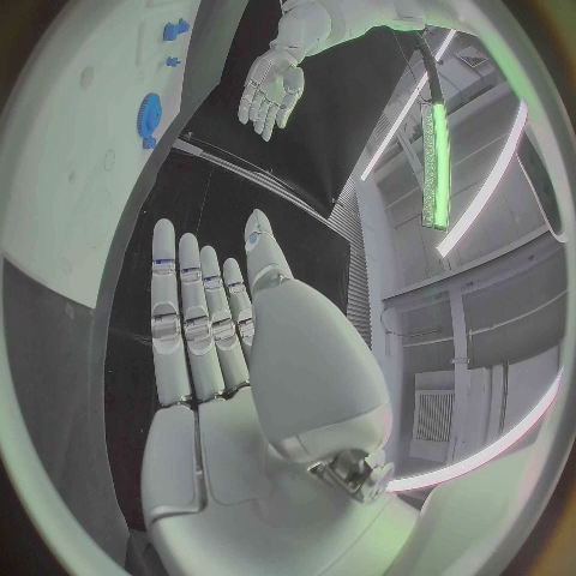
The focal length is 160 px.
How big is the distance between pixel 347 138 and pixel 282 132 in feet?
1.50

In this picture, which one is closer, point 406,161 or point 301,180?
point 301,180

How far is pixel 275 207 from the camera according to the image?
1.06 meters

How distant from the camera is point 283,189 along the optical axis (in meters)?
1.21

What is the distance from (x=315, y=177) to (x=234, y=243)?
0.79 meters

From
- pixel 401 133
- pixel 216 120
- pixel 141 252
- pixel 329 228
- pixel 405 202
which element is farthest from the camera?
pixel 405 202

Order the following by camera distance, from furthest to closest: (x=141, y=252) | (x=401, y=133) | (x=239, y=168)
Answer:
(x=401, y=133) → (x=239, y=168) → (x=141, y=252)

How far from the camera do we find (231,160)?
99.2cm

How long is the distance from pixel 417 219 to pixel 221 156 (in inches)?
124.23

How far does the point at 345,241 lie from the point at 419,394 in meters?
2.06

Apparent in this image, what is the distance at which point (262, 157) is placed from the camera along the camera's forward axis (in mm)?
1016

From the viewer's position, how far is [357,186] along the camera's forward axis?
220.6cm

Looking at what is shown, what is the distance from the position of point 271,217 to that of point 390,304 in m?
1.98

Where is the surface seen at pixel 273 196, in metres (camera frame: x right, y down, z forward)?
(-0.066, -0.506, 1.064)

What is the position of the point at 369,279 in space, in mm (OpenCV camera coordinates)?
(1050, -81, 1819)

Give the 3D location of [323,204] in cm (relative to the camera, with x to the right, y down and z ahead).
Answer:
(36.9, -59.9, 137.7)

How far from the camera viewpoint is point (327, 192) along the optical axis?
128.8 centimetres

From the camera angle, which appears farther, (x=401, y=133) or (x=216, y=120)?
(x=401, y=133)

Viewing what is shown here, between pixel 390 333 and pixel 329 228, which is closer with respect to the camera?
pixel 329 228

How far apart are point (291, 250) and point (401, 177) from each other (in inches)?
122.31

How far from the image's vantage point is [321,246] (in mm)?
1283

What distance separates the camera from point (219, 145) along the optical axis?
2.954ft

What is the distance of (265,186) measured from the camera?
110.6cm
